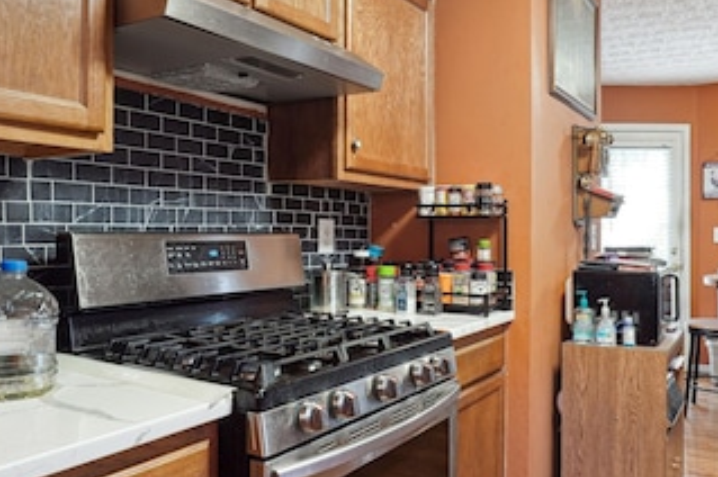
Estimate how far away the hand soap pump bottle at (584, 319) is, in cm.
254.1
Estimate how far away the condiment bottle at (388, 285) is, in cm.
233.0
